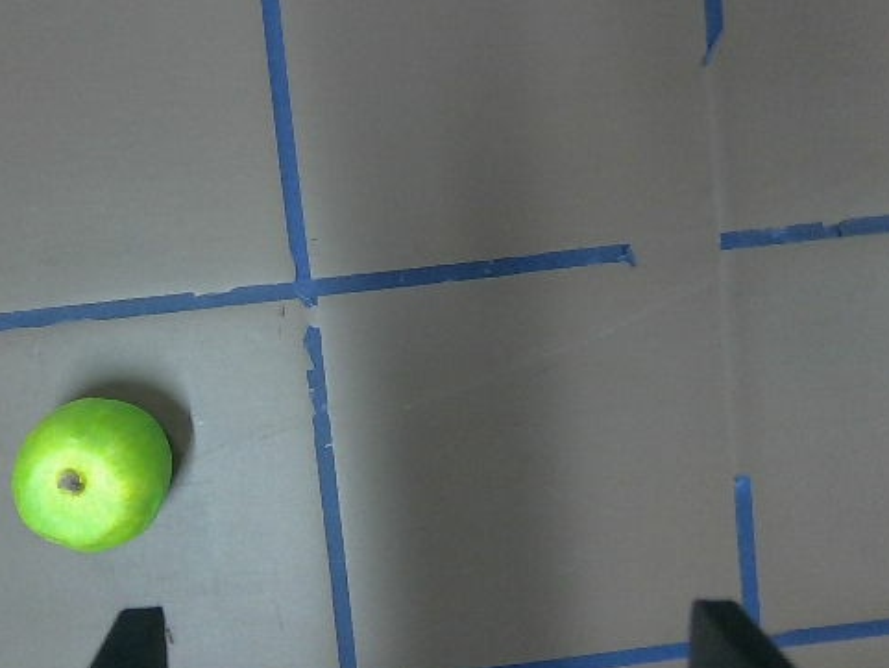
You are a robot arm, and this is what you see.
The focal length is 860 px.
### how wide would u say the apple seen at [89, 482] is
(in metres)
0.074

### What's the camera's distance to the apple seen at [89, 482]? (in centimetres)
42.7

